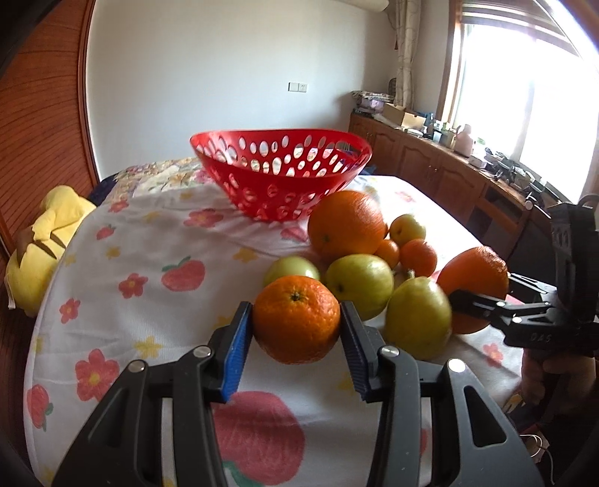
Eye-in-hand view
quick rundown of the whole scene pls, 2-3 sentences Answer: A table with a white, strawberry-and-flower patterned cloth holds a red basket with holes and a group of orange and green-yellow fruits. A black gripper in the foreground has an orange fruit between its jaws, and another black gripper is at the right with a hand near it. Behind are a wooden counter with clutter on it and a bright window.
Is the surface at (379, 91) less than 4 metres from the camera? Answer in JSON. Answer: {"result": true}
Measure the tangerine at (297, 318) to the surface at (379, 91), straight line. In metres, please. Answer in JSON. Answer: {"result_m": 2.59}
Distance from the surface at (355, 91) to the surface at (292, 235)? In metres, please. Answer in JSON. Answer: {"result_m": 2.25}
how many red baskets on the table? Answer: Just one
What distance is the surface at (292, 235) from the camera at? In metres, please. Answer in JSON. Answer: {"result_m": 0.28}
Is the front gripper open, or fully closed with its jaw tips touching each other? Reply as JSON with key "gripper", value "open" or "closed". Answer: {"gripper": "open"}
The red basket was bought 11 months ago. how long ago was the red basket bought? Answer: The red basket was bought 11 months ago.
